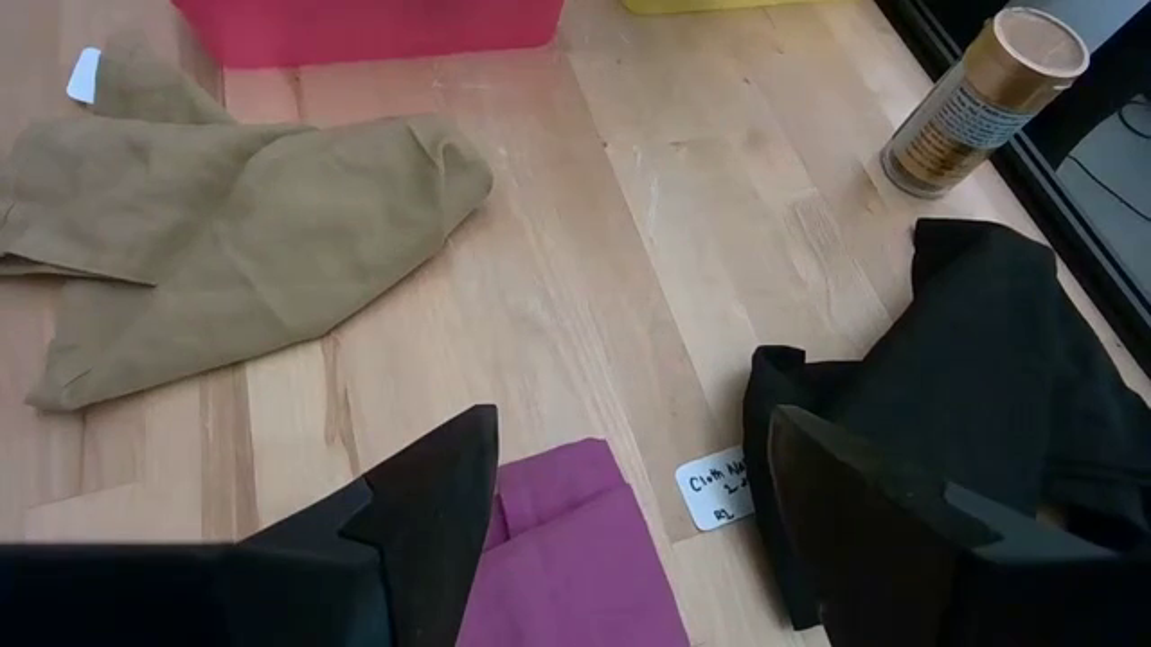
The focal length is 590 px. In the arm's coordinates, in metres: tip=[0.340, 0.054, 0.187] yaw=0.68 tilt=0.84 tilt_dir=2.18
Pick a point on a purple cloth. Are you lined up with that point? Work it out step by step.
Purple cloth: pixel (567, 558)
Spot straight below the gripper: (577, 541)
Gap right in the image ≈ -0.004 m
Gap up in the image ≈ -0.007 m
Image right, in the arm's axes = (cos(yaw), sin(yaw)) = (cos(0.68), sin(0.68)) = (0.778, 0.629)
Image up, in the arm's axes = (-sin(yaw), cos(yaw)) = (-0.629, 0.778)
Move = gap right · image right + gap up · image up = -0.004 · (0.778, 0.629) + (-0.007) · (-0.629, 0.778) = (0.001, -0.008) m
New position = tip + move = (0.340, 0.054) + (0.001, -0.008) = (0.341, 0.046) m
Distance to move = √(0.001² + (-0.008)²) = 0.008 m
Lined up (within 0.02 m)? 0.008 < 0.02, so yes
